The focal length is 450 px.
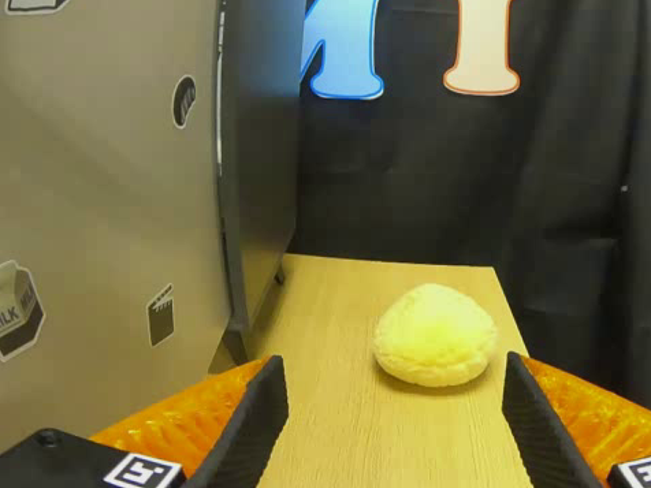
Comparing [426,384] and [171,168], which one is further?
[426,384]

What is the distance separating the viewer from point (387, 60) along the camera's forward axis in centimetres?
71.7

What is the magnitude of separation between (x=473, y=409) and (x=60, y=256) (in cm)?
45.7

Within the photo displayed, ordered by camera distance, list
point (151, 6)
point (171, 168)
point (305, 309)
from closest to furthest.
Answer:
point (151, 6), point (171, 168), point (305, 309)

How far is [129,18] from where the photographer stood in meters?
0.191

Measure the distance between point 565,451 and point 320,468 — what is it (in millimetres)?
367

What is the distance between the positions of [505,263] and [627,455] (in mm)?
846

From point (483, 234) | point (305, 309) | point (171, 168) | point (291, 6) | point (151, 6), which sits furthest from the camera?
point (483, 234)

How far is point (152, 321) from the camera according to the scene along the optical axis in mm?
285

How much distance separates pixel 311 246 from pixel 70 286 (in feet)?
2.267

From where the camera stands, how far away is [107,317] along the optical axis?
22.9cm

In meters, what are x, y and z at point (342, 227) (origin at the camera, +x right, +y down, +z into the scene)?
(0.033, -0.036, 0.856)

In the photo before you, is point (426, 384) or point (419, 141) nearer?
point (426, 384)

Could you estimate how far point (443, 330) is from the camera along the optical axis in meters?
0.506

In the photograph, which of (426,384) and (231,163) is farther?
(426,384)

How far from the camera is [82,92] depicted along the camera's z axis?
0.176 metres

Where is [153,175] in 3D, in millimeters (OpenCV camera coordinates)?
(-113, -46, 266)

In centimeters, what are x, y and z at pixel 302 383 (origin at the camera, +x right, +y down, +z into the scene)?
(-3.2, 19.4, 51.2)

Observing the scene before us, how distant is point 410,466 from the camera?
384 mm

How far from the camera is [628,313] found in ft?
2.309

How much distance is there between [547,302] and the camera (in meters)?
0.864

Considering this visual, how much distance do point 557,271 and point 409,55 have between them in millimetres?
590

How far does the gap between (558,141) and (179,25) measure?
0.738m
